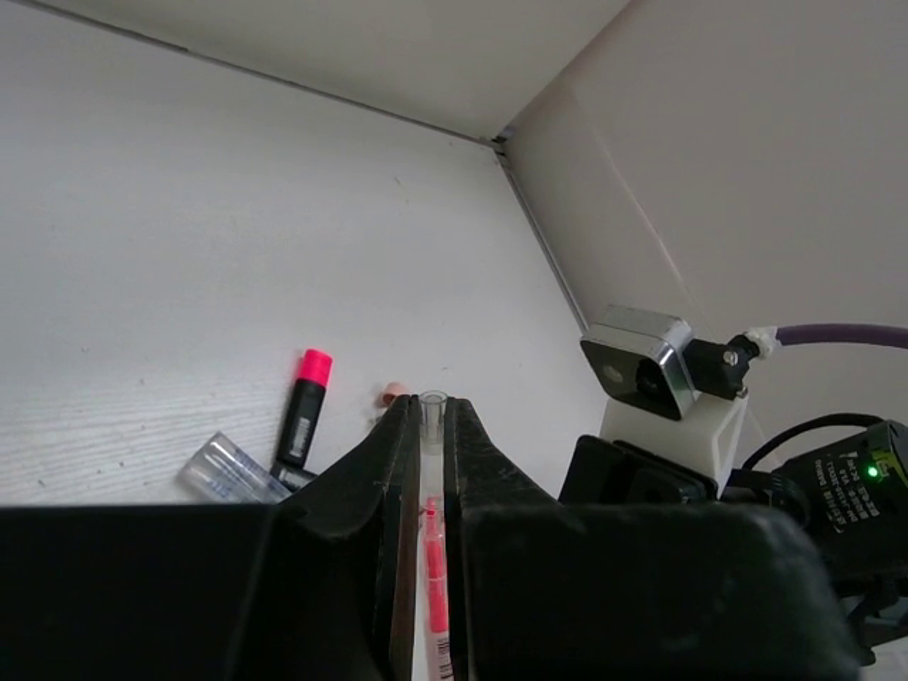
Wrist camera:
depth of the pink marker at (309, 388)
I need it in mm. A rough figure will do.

463 millimetres.

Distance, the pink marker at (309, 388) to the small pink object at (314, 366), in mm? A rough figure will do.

22 millimetres

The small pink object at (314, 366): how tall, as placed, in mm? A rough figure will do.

It's 16 millimetres tall.

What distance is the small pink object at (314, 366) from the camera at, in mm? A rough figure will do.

Its depth is about 476 millimetres.

